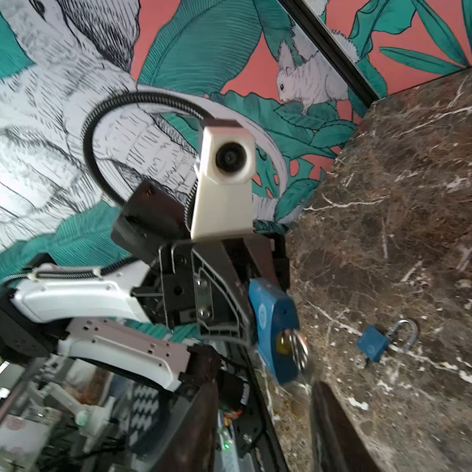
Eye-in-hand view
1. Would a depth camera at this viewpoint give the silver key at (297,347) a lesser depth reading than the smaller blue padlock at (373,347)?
yes
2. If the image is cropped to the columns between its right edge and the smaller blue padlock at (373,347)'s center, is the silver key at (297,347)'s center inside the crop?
no
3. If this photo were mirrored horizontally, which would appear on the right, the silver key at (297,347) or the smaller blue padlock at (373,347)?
the silver key
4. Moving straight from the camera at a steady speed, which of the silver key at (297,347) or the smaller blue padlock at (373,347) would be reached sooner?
the silver key
